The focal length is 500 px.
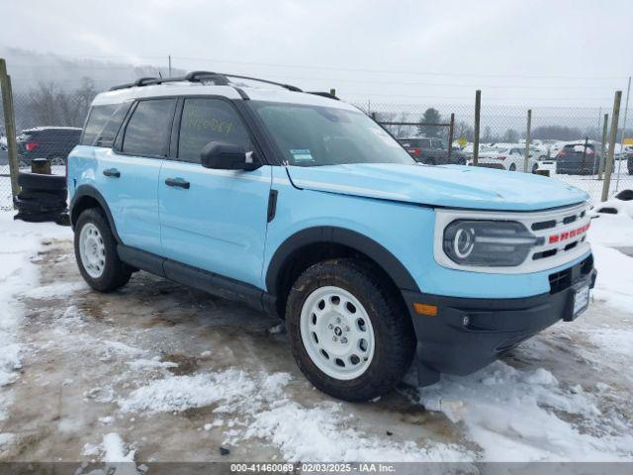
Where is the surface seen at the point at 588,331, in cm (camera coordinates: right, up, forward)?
(221, -76, 407)

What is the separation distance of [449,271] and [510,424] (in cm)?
97

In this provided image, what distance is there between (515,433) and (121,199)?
3.47 m

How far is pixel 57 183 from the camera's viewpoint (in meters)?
7.77

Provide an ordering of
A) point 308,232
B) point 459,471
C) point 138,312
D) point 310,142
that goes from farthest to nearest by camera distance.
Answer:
point 138,312 > point 310,142 > point 308,232 > point 459,471

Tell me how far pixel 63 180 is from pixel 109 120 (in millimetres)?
3674

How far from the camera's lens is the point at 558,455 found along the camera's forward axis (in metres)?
2.45

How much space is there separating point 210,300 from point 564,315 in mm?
3085

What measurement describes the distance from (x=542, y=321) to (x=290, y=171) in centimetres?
162

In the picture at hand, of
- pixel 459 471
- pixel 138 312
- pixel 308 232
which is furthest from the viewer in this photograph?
pixel 138 312

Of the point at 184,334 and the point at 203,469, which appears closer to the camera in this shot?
the point at 203,469

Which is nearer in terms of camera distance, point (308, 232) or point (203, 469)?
point (203, 469)

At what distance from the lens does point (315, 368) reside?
297 centimetres

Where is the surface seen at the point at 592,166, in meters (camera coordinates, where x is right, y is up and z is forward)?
(11.00, 2.81, 19.94)

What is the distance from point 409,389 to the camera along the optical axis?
3.07 meters

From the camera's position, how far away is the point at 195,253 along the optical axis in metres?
3.66

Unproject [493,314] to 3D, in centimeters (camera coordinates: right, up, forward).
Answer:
(84, -37, 239)

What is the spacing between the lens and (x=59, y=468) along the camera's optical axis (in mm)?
2320

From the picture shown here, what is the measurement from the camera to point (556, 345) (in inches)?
149

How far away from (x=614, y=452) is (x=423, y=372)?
0.99m

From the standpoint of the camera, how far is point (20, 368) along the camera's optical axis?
3266 mm

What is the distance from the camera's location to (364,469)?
2326 millimetres

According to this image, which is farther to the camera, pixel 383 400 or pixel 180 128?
pixel 180 128
